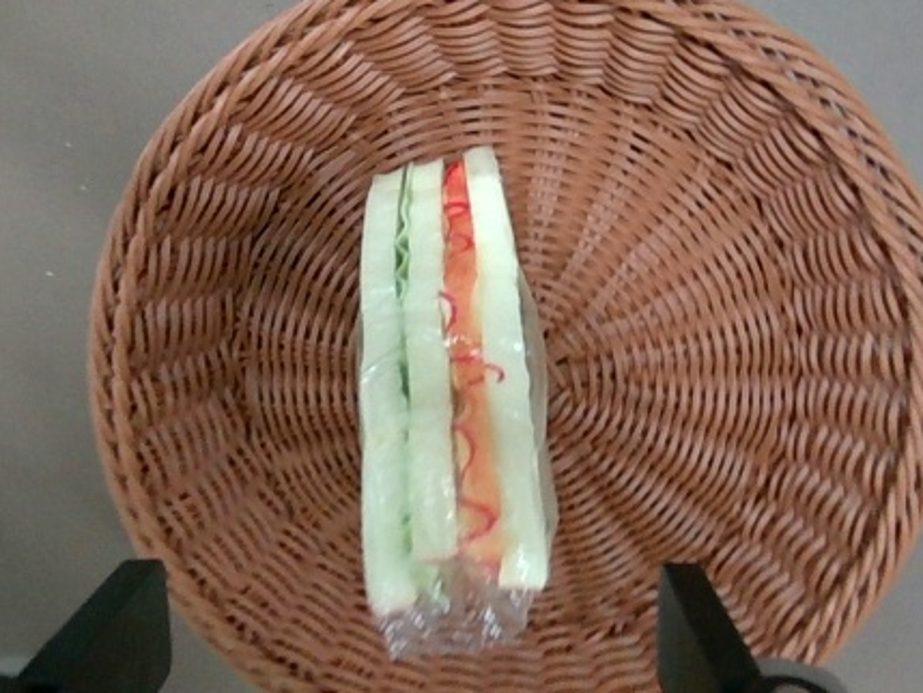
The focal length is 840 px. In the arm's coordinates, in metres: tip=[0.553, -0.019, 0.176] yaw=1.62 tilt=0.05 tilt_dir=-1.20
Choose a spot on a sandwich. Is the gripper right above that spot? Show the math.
Sandwich: at (452, 399)
Where the gripper would land: (445, 459)
Gap right in the picture ~ 0.002 m
Gap up in the picture ~ 0.013 m
Picture right, in the arm's axes = (cos(yaw), sin(yaw)) = (cos(1.62), sin(1.62)) = (-0.049, 0.999)
Picture up, in the arm's axes = (-sin(yaw), cos(yaw)) = (-0.999, -0.049)
Move = gap right * picture right + gap up * picture up = 0.002 * (-0.049, 0.999) + 0.013 * (-0.999, -0.049) = (-0.013, 0.001) m
Target = tip + move = (0.553, -0.019) + (-0.013, 0.001) = (0.540, -0.018) m
Distance to move = sqrt((-0.013)**2 + 0.001**2) = 0.013 m
Lined up (within 0.02 m)? 0.013 < 0.02, so yes
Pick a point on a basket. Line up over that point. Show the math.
Basket: at (756, 321)
Where the gripper would land: (445, 459)
Gap right in the picture ~ 0.111 m
Gap up in the picture ~ 0.017 m
Picture right, in the arm's axes = (cos(yaw), sin(yaw)) = (cos(1.62), sin(1.62)) = (-0.049, 0.999)
Picture up, in the arm's axes = (-sin(yaw), cos(yaw)) = (-0.999, -0.049)
Move = gap right * picture right + gap up * picture up = 0.111 * (-0.049, 0.999) + 0.017 * (-0.999, -0.049) = (-0.022, 0.110) m
Target = tip + move = (0.553, -0.019) + (-0.022, 0.110) = (0.531, 0.091) m
Distance to move = sqrt((-0.022)**2 + 0.110**2) = 0.112 m
Lined up to begin with (within 0.02 m)? 0.112 >= 0.02, so no
